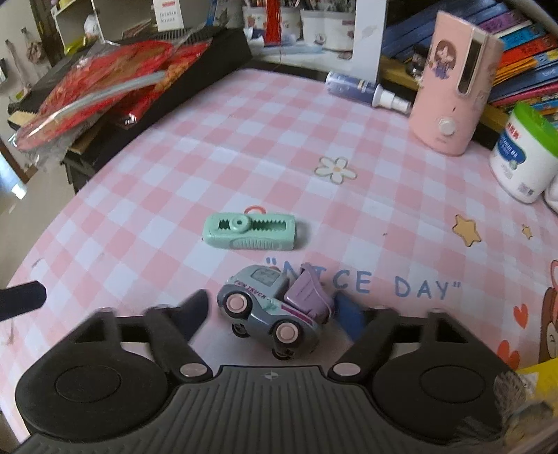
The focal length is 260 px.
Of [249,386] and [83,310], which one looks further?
[83,310]

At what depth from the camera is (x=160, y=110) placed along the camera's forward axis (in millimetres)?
295

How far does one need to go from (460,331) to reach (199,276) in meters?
0.163

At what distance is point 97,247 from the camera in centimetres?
19.8

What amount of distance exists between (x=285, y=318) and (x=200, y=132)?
23.8cm

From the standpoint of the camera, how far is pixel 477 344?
2.17 inches

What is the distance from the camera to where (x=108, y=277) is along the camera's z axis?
182mm

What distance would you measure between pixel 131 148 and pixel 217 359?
260 millimetres

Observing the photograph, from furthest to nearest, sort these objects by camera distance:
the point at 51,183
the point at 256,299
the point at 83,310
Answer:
1. the point at 51,183
2. the point at 83,310
3. the point at 256,299

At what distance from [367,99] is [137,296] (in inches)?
13.30

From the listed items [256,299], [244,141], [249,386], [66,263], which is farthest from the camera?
[244,141]

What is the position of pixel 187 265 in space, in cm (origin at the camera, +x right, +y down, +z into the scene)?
(-6.1, 2.5, 18.7)

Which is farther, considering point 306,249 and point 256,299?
point 306,249

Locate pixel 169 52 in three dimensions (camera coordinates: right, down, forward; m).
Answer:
(-0.147, -0.265, 0.296)

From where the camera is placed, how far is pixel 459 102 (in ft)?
0.628

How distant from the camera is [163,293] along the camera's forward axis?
174mm

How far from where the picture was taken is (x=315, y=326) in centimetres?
12.0

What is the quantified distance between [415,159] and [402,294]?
0.157m

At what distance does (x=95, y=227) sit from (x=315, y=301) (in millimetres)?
211

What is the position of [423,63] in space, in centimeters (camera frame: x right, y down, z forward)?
(22.2, -24.5, 26.9)

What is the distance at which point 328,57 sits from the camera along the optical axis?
0.411 m

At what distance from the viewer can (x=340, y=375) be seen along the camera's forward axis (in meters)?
0.054
